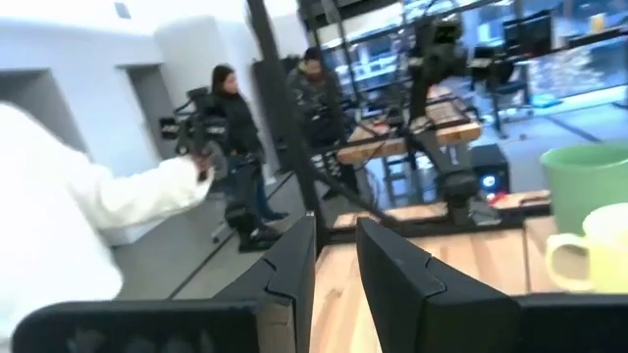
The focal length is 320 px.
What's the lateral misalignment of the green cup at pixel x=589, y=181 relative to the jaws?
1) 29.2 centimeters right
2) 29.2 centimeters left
1
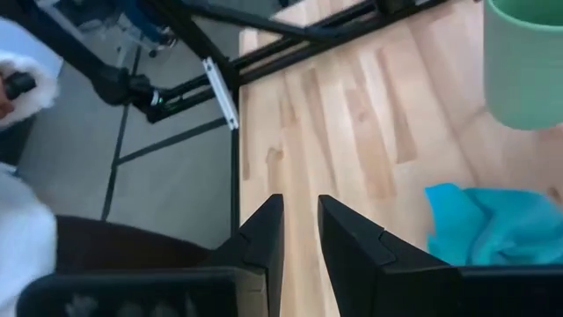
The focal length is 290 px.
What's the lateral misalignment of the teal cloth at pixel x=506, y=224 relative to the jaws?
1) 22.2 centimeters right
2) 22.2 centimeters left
1
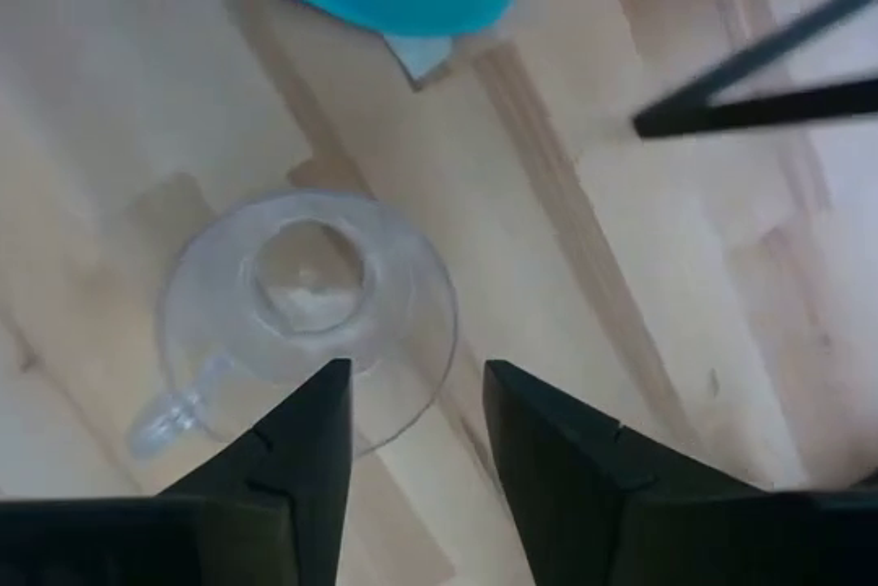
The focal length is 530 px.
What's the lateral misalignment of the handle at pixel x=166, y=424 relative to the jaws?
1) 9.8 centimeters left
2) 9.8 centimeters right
1
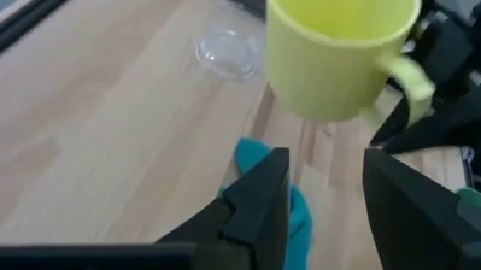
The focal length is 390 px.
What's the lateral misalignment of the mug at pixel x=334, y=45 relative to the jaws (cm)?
1.0 centimeters right.
